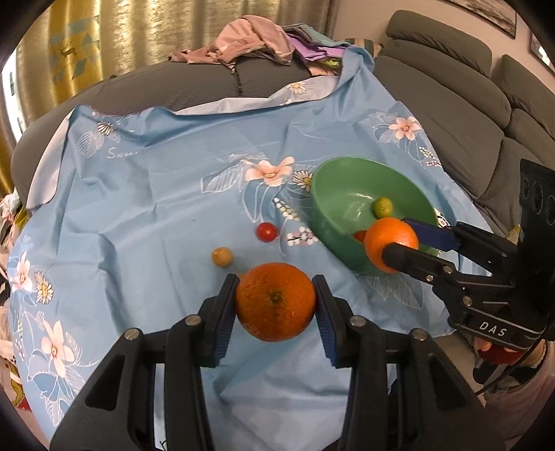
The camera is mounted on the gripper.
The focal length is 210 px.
Prompt: Need to know the nearer one: the cloth at (139, 209) or the large orange at (274, 313).
Response: The large orange

Prompt: Distance of the tan round fruit at (221, 256) from the lens?
Response: 10.2 in

Prompt: Order the surface at (358, 400) and the surface at (177, 212) by distance to the camera: which is closest?
Response: The surface at (358, 400)

Prompt: camera-to-surface at (378, 167) minus camera-to-surface at (354, 328)?
Response: 10.5 in

Prompt: Depth to the surface at (258, 308), please.
Response: 3.5 in

